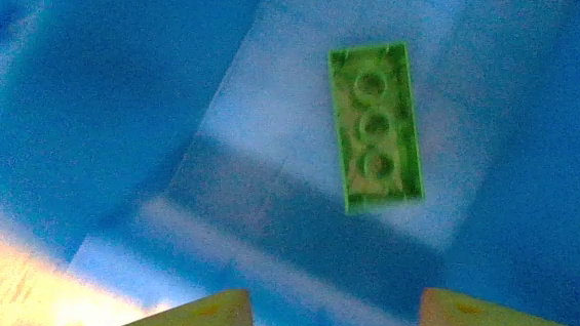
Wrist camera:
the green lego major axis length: 6 cm
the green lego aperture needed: 3 cm
